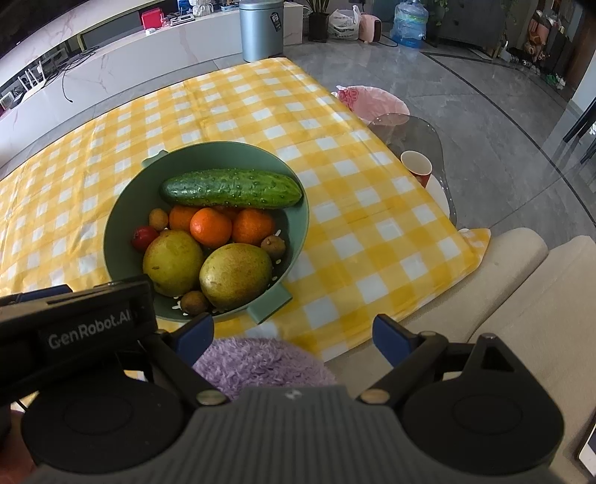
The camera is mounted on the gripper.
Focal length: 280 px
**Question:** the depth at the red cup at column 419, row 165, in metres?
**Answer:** 0.574 m.

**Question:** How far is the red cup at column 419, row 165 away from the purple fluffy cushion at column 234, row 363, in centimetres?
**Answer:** 58.5 cm.

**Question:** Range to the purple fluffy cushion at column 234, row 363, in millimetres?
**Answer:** 168 mm.

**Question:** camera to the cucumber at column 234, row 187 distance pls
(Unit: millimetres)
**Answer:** 244 mm.

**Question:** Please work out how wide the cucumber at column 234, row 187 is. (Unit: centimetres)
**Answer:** 3.5 cm.

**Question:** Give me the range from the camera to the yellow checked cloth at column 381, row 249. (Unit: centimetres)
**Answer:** 30.9 cm.

